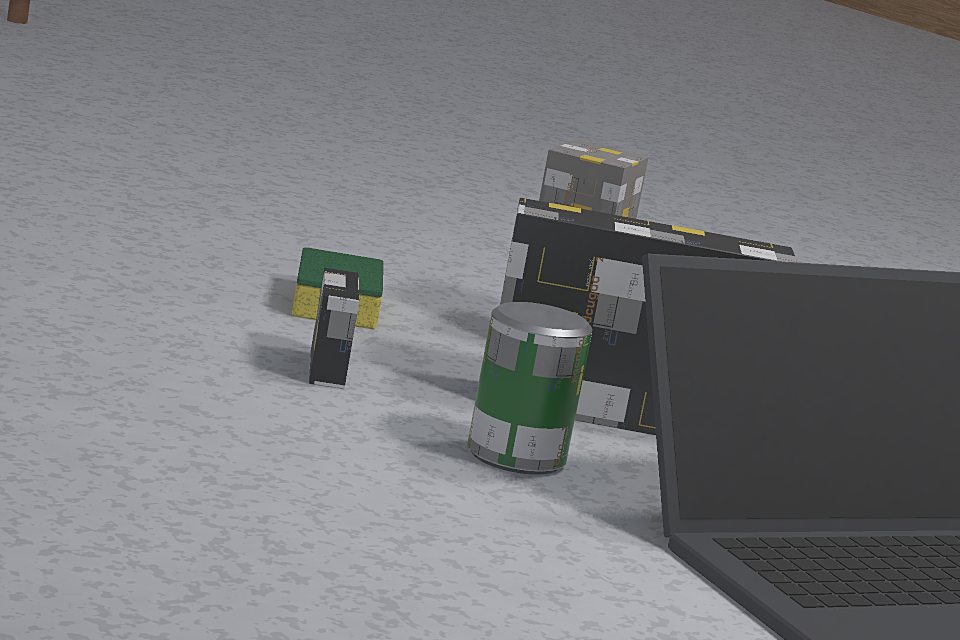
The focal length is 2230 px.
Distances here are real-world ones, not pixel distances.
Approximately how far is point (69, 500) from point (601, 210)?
2.037 ft

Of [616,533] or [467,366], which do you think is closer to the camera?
[616,533]

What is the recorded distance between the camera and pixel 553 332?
1.576 metres

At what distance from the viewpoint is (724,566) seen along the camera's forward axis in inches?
57.45

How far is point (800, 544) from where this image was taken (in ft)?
5.002

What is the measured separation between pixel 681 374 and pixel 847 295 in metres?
0.161

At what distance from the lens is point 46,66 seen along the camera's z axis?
2.806 m

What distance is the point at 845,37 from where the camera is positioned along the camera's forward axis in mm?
4766

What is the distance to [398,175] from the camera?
2.543 meters

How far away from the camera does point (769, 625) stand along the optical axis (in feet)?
4.587

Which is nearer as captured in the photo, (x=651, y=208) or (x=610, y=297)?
(x=610, y=297)

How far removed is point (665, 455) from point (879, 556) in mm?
165

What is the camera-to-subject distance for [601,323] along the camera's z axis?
1731 millimetres

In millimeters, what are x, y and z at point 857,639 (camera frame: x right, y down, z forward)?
(233, 197, 1376)

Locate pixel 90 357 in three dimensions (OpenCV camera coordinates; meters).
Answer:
(-0.295, 0.028, 1.689)

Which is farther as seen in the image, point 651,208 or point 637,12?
point 637,12

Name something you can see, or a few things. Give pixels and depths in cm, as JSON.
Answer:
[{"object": "can", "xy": [529, 387], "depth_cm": 158.4}]

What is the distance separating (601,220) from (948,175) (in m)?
1.612
